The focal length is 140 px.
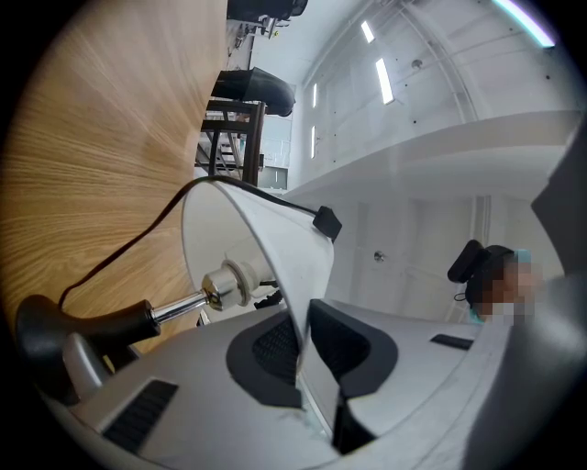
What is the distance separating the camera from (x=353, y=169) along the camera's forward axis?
5.609 feet

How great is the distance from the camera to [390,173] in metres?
1.303

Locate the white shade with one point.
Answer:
(275, 248)

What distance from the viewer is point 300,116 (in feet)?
17.051

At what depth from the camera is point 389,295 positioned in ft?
8.034

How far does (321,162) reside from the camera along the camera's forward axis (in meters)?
4.523

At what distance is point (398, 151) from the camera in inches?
41.77

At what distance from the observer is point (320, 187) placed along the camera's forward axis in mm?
2664
